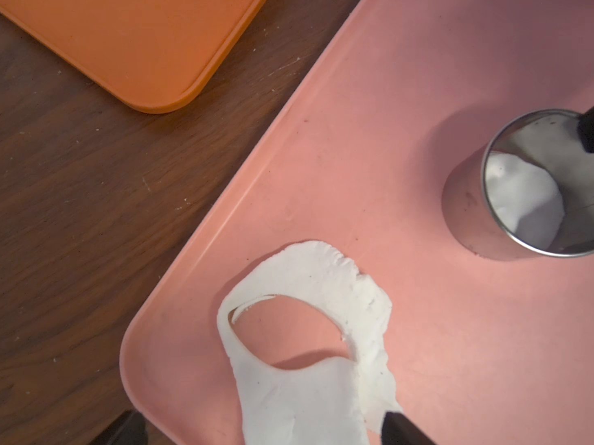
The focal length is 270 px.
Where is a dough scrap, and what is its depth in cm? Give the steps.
Pixel: (304, 335)
Edges: (233, 373), (387, 358)
Size in the image = sqrt((387 - 233)**2 + (373 - 358)**2) = 155 px
Physical size ~ 9.0 cm
Distance from the camera = focal length * physical size / size in the image = 270 * 9.0 / 155 = 15.7 cm
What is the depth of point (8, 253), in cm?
17.3
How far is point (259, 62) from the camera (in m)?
0.184
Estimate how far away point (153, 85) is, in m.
0.178
